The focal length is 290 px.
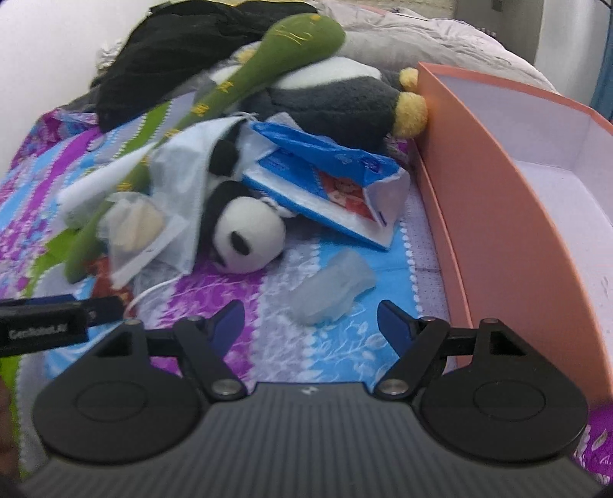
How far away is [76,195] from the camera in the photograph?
25.9 cm

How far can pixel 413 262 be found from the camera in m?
0.223

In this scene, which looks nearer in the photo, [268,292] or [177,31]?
[268,292]

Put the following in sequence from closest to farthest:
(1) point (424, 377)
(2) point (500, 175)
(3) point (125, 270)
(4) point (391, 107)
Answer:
1. (1) point (424, 377)
2. (2) point (500, 175)
3. (3) point (125, 270)
4. (4) point (391, 107)

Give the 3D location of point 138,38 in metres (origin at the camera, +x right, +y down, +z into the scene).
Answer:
(-0.399, -0.465, 0.448)

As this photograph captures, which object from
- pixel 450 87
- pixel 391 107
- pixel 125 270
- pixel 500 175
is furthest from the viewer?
pixel 450 87

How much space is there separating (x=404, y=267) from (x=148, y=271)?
223mm

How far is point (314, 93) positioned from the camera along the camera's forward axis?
0.848 feet

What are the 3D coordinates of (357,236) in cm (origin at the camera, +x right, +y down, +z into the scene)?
(3.9, -0.2, 23.2)

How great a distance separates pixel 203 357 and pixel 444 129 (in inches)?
9.09

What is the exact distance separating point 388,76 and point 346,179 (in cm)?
17.9

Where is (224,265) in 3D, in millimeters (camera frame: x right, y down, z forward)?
(-64, 20, 206)

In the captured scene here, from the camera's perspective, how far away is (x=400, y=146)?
0.344 meters

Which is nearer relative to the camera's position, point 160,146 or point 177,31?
point 160,146

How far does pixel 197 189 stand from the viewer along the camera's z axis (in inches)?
8.14

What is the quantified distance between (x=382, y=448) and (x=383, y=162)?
0.679 feet

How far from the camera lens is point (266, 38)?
286 millimetres

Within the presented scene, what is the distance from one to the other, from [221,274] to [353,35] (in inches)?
21.20

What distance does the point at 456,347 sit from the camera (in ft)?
0.287

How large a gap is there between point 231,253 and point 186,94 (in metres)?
0.446

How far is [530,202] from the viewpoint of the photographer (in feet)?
0.318

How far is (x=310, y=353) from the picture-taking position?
6.85 inches

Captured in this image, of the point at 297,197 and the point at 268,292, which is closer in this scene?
the point at 268,292
